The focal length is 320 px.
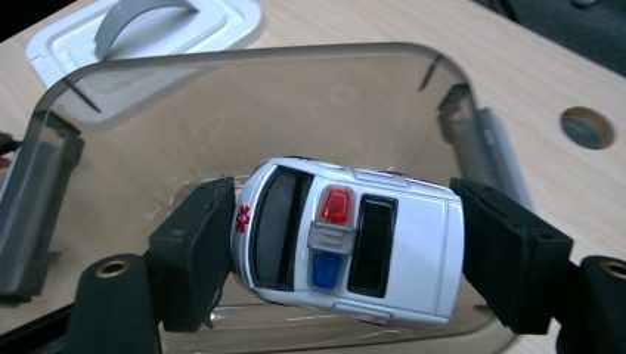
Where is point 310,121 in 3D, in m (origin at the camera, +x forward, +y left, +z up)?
(0.318, 0.002, 0.054)

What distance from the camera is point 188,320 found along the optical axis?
6.7cm

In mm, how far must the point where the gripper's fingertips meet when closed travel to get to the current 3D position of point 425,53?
118

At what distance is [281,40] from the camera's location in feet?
1.20

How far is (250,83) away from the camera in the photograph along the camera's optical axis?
0.21 meters

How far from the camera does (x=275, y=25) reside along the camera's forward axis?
37.7 cm

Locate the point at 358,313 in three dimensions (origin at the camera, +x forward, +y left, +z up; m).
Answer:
(0.074, -0.011, -0.032)

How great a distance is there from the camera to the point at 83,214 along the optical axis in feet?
0.94

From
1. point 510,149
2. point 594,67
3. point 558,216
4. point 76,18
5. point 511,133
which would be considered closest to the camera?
point 510,149

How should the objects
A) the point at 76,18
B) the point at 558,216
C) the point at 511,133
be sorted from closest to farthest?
the point at 558,216
the point at 511,133
the point at 76,18

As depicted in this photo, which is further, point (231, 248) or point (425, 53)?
point (425, 53)

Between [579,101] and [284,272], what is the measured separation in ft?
1.26

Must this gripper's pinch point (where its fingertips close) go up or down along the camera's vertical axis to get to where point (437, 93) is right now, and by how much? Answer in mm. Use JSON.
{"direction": "up", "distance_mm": 56}

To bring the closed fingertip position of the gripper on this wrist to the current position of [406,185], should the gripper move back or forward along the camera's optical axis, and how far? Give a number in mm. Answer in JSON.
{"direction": "back", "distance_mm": 32}

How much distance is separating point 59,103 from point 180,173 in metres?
0.13

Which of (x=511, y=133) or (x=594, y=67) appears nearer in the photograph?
(x=511, y=133)

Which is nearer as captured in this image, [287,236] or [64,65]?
[287,236]

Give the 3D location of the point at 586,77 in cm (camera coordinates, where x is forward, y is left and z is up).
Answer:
(33.6, -29.0, 10.5)

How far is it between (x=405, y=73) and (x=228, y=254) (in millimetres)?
159

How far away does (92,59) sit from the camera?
1.158 ft

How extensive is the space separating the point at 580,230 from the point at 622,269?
26.6cm

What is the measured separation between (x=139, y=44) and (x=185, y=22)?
0.186 feet

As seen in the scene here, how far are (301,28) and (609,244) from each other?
1.188 feet

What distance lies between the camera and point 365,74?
7.85 inches

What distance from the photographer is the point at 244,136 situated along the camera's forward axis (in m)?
0.31

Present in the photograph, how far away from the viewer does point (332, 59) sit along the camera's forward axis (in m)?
0.19

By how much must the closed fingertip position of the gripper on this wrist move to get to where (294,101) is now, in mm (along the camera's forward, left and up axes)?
(114, 21, 60)
